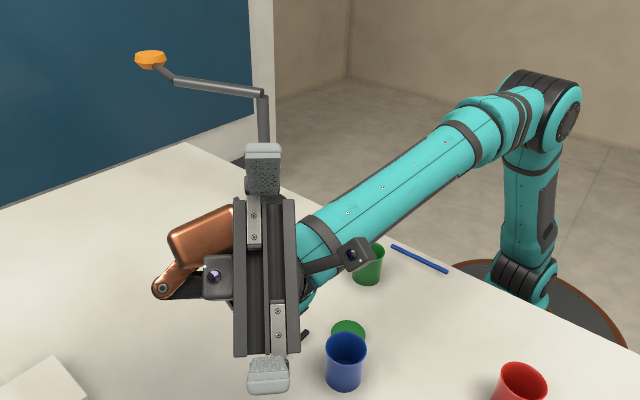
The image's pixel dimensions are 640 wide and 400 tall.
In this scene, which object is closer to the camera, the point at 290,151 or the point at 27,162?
the point at 27,162

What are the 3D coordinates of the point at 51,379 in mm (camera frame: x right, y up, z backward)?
(-404, -270, -625)

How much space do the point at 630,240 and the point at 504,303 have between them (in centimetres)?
206.7

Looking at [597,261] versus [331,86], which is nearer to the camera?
[597,261]

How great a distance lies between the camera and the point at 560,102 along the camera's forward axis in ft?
2.066

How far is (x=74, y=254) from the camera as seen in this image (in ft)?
2.949

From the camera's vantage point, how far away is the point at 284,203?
1.029 ft

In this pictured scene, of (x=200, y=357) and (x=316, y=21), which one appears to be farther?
(x=316, y=21)

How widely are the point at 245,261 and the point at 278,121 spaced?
3427 mm

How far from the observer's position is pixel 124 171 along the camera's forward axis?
1207 millimetres

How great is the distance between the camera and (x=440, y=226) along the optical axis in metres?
2.400

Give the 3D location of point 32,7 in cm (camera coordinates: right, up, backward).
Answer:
(-92.1, 61.6, -133.1)

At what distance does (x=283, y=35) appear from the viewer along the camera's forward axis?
149.27 inches

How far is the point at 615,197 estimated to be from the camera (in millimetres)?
2743

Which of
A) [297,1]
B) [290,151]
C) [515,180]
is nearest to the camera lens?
[515,180]

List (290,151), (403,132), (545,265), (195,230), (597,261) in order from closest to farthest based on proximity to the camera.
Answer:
1. (195,230)
2. (545,265)
3. (597,261)
4. (290,151)
5. (403,132)

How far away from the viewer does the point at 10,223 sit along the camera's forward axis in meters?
0.982

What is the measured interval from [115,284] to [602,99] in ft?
12.475

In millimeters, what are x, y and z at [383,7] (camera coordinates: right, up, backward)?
(639, 1936, -4179)

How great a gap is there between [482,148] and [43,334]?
30.58 inches

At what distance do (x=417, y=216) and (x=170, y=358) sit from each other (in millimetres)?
1976

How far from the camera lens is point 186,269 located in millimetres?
336

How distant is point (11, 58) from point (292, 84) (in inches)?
116.91
